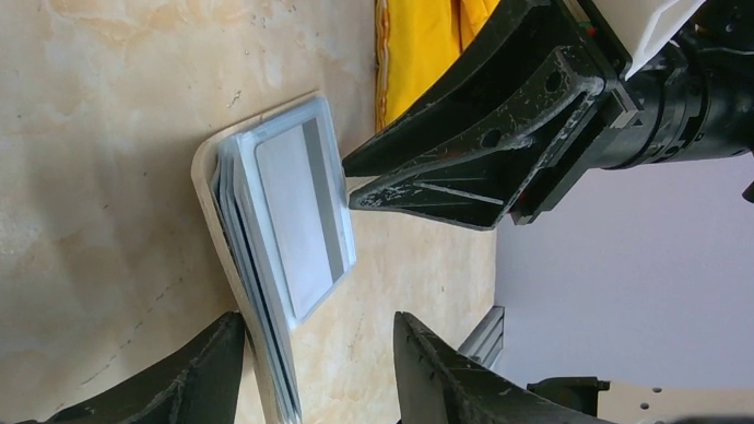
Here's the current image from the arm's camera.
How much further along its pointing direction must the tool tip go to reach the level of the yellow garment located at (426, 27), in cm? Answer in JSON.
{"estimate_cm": 27.5}
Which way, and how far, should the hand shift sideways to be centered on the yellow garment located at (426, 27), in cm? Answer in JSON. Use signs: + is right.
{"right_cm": 8.1}
